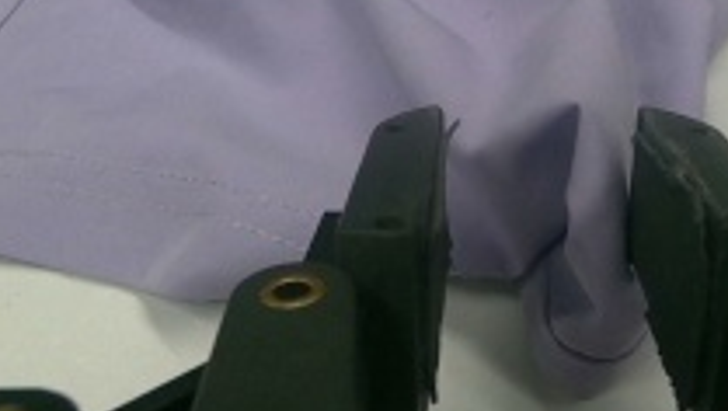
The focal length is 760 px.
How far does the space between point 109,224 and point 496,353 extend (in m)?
0.08

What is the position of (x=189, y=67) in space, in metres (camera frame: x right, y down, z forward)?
(-0.038, -0.031, 0.175)

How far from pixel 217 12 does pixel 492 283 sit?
9.8 centimetres

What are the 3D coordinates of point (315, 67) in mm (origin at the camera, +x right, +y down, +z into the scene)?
(-10, -30, 166)

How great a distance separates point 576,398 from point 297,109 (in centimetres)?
8.4

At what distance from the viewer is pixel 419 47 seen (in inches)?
6.15

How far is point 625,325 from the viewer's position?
0.10m

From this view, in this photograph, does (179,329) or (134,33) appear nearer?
(179,329)

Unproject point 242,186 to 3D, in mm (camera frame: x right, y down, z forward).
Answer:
(-22, -4, 147)

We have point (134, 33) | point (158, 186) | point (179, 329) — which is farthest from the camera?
point (134, 33)

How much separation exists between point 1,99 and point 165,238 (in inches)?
2.67

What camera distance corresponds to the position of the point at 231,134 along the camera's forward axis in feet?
0.53

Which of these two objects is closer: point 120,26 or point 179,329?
point 179,329

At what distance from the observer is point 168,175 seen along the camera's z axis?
154 millimetres

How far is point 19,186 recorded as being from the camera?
6.33 inches

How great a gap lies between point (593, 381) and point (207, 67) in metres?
0.11

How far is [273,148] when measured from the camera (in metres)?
0.15

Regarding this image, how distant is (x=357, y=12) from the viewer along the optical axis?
16.7 cm

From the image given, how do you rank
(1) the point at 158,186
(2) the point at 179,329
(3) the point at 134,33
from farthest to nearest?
(3) the point at 134,33 > (1) the point at 158,186 > (2) the point at 179,329

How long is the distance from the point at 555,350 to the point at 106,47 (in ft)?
0.43

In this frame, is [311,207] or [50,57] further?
[50,57]

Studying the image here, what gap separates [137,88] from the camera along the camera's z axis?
175 millimetres

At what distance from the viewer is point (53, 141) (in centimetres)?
17.2
